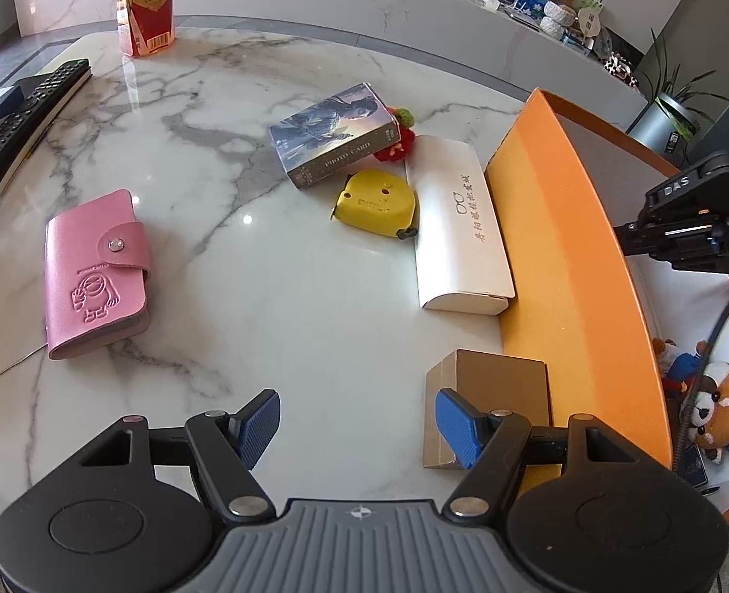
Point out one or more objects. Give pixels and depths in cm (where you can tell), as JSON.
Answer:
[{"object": "yellow tape measure", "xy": [377, 205], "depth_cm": 25.3}, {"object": "large orange box", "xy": [561, 273], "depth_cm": 19.7}, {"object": "white marble table", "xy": [269, 293], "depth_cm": 22.5}, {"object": "black remote control", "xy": [27, 122]}, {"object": "small brown cardboard box", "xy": [490, 394], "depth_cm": 17.9}]

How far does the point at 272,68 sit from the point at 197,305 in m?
0.296

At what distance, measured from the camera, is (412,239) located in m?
0.271

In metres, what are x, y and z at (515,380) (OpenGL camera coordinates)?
(0.080, -0.044, -0.185)

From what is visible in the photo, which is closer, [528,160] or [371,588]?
[371,588]

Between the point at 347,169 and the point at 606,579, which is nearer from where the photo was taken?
the point at 606,579

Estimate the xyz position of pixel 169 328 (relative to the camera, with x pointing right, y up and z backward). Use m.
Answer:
(-0.113, -0.018, -0.199)

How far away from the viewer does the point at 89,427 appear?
0.158 m

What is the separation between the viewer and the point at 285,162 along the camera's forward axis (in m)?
0.251

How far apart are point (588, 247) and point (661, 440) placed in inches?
4.27

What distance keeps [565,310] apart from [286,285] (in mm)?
166

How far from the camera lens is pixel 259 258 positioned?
23.5cm

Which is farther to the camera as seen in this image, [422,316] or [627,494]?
[422,316]

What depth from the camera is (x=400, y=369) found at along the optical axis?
221 mm

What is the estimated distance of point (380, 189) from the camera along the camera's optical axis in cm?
26.2

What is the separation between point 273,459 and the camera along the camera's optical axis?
0.587ft

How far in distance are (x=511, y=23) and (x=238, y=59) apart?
141.2cm

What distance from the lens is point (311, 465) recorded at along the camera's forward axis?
0.598 feet
